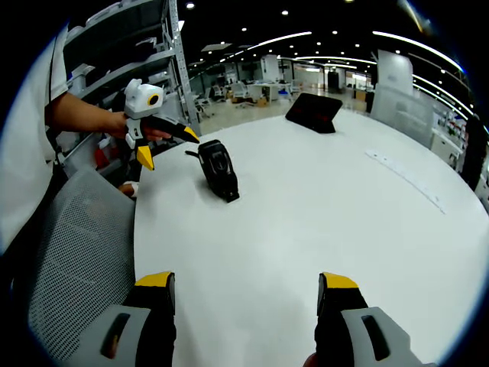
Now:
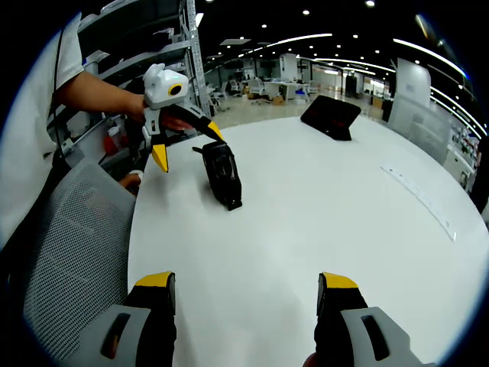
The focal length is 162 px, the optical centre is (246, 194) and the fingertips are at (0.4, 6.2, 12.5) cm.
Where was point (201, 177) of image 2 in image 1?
[197, 176]
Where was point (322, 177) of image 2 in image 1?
[312, 167]
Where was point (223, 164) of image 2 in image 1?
[219, 159]
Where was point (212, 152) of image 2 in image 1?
[208, 150]
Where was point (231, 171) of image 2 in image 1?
[227, 166]
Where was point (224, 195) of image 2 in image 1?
[222, 189]
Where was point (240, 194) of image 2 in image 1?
[237, 187]
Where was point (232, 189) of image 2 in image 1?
[229, 182]
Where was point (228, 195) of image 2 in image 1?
[226, 188]
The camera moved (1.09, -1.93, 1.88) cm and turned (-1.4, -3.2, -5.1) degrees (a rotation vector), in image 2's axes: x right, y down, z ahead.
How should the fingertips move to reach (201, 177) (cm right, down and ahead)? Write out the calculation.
In image 1: (197, 176)
Lens distortion: small
With the camera's turn undone = (197, 176) rotated by (1.4, 3.2, 5.1) degrees = (209, 168)
Parallax in y = 168 - 177 = -9 px, too small to triangulate
Estimated depth ≈ 32.3 cm
Right of the camera ≈ -9.3 cm
Down from the camera ≈ -3.4 cm
From the fingertips = (right, down, depth) - fingertips = (-9.3, -3.4, 32.3) - (0.4, 6.2, 12.5) = (-9.7, -9.6, 19.8) cm
Would closing now pinch that exact spot? no
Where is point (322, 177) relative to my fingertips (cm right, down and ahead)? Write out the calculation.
In image 1: (312, 167)
Lens distortion: small
With the camera's turn undone = (312, 167) rotated by (1.4, 3.2, 5.1) degrees = (325, 169)
Parallax in y = 169 - 177 = -8 px, too small to triangulate
Estimated depth ≈ 28.8 cm
Right of the camera ≈ 14.7 cm
Down from the camera ≈ -3.3 cm
From the fingertips = (right, down, depth) - fingertips = (14.7, -3.3, 28.8) - (0.4, 6.2, 12.5) = (14.3, -9.5, 16.3) cm
Would closing now pinch that exact spot? no
